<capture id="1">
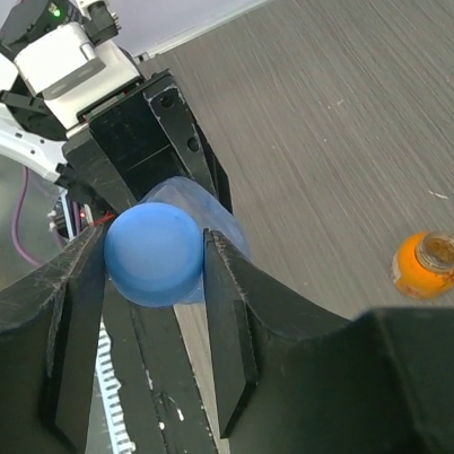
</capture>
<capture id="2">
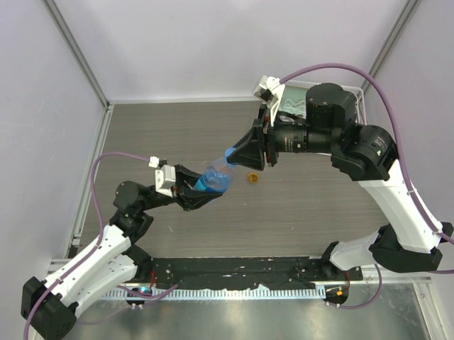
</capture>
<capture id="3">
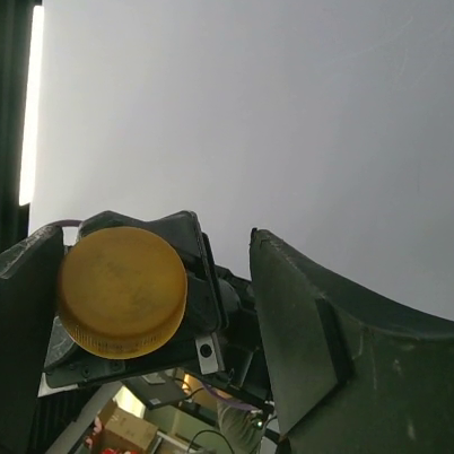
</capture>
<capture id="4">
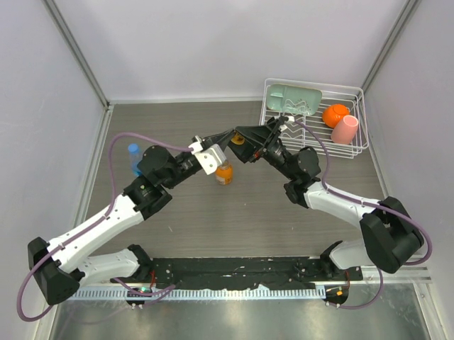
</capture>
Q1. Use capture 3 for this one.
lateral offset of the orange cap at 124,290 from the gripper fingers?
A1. Left by 8 millimetres

